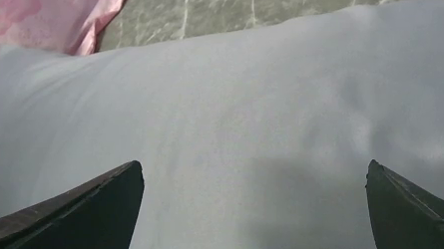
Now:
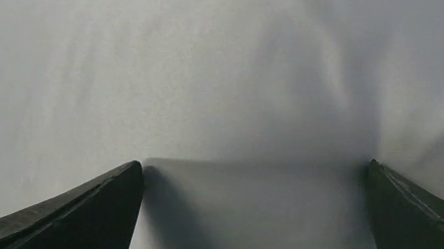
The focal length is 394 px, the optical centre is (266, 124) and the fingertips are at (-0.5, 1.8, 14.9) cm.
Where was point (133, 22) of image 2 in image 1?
[211, 111]
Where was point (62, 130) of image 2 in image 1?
[154, 192]
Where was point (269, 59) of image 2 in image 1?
[315, 139]
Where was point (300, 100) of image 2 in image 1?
[340, 170]
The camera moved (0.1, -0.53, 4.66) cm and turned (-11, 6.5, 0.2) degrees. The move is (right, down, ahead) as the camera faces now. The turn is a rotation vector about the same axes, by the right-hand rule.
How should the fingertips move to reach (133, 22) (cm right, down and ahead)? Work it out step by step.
In image 1: (211, 111)
Lens distortion: small
With the camera's turn undone = (211, 111) rotated by (11, -6.5, -0.2) degrees = (162, 33)
Shift in x = 162 − 133 = 29 px
Pixels from centre = 162 − 266 = -104 px
Depth = (focal length × move right − pixels from centre × move ahead) / shift = (394 × 0.1 − (-104) × 4.66) / 29 = (39.4 − (-484.64)) / 29 = 524.04 / 29 = 18.1 cm
Right of the camera = (x − centre x) × depth / focal length = (133 − 266) × 18.1 / 394 = -6.1 cm
Down from the camera = (y − centre y) × depth / focal length = (22 − 124) × 18.1 / 394 = -4.7 cm
From the fingertips = (right, down, depth) − fingertips = (-6.1, -4.7, 18.1) − (-0.5, 1.8, 14.9) = (-5.6, -6.5, 3.2) cm
Between the fingers? no
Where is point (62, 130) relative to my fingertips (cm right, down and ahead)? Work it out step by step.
In image 1: (154, 192)
Lens distortion: small
With the camera's turn undone = (154, 192) rotated by (11, -6.5, -0.2) degrees = (106, 117)
Shift in x = 106 − 62 = 44 px
Pixels from centre = 106 − 266 = -160 px
Depth = (focal length × move right − pixels from centre × move ahead) / shift = (394 × 0.1 − (-160) × 4.66) / 44 = (39.4 − (-745.6)) / 44 = 785 / 44 = 17.8 cm
Right of the camera = (x − centre x) × depth / focal length = (62 − 266) × 17.8 / 394 = -9.2 cm
Down from the camera = (y − centre y) × depth / focal length = (130 − 124) × 17.8 / 394 = 0.3 cm
From the fingertips = (right, down, depth) − fingertips = (-9.2, 0.3, 17.8) − (-0.5, 1.8, 14.9) = (-8.7, -1.5, 2.9) cm
Between the fingers? no
